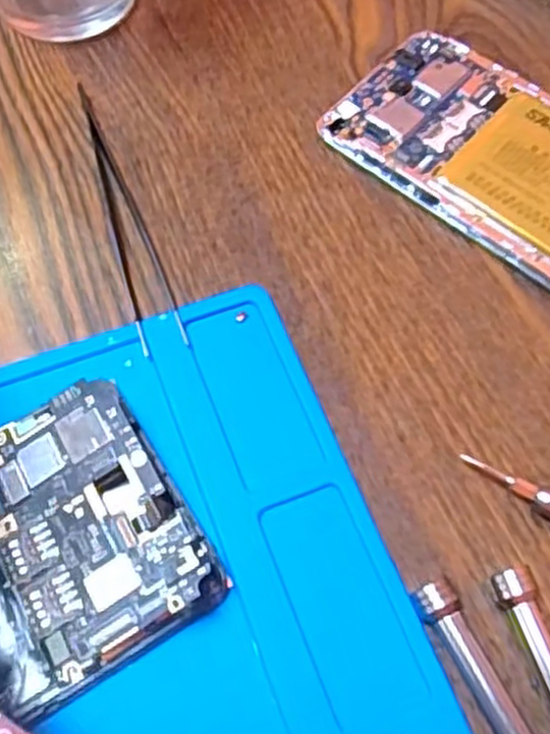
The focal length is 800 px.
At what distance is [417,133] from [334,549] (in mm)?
149

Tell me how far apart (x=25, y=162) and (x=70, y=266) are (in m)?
0.050

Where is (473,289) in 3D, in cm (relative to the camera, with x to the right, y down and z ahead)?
(6.4, -2.7, 26.4)

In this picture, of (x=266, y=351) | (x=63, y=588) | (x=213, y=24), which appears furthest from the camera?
(x=213, y=24)

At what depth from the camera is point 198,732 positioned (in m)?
0.209

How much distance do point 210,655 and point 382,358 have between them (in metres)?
0.101

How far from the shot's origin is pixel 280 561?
0.224m

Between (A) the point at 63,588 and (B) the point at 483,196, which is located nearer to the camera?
(A) the point at 63,588

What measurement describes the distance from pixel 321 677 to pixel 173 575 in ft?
0.154

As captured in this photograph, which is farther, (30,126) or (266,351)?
(30,126)

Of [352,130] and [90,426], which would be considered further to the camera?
[352,130]

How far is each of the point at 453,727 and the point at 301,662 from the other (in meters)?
0.040

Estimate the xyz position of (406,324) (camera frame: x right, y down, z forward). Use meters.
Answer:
(0.042, -0.015, 0.259)

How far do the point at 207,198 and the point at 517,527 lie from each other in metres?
0.146

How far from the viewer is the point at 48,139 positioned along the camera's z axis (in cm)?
28.4

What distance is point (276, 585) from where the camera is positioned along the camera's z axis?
0.222 metres

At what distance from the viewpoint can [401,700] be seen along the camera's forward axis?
0.694 ft

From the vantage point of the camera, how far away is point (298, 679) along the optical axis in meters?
0.214

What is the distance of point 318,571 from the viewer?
22.3 cm

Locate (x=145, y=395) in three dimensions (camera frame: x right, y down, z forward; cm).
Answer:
(-4.0, 0.8, 24.4)

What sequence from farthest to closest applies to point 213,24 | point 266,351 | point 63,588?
point 213,24, point 266,351, point 63,588

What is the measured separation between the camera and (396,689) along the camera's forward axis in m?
0.212

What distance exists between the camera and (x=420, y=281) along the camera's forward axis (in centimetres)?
26.6
